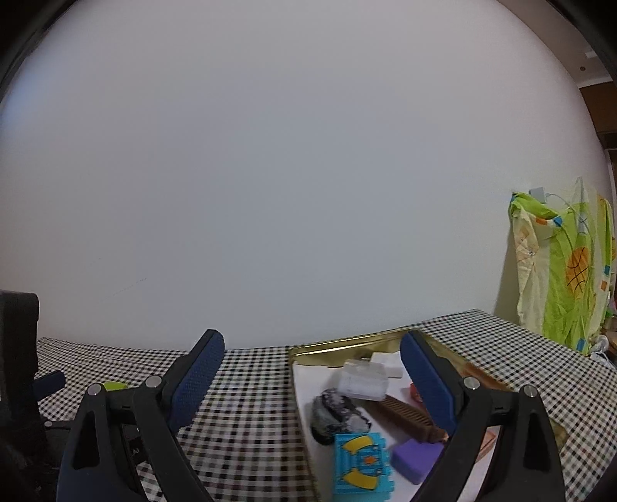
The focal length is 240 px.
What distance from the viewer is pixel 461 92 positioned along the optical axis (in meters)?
0.397

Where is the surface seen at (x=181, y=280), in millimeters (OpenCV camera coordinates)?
(-235, 31, 378)

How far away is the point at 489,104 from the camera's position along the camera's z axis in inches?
16.36

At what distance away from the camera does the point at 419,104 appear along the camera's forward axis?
388mm

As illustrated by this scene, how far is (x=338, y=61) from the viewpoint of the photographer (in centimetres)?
34.8

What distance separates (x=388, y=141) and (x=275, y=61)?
0.266 metres

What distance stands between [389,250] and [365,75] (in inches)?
14.00

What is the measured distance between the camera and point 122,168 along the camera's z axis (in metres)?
0.323

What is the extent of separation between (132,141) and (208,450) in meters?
0.502

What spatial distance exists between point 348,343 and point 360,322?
11.7 centimetres

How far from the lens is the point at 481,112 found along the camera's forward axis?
415 mm

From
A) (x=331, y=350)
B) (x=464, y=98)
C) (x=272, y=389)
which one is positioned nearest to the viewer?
(x=272, y=389)

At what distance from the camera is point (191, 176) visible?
1.157 feet

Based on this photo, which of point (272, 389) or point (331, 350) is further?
point (331, 350)

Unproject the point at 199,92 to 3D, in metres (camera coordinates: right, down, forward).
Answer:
(-0.211, -0.312, 0.321)

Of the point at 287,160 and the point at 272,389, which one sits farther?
the point at 287,160

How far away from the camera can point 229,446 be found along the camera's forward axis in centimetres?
16.4

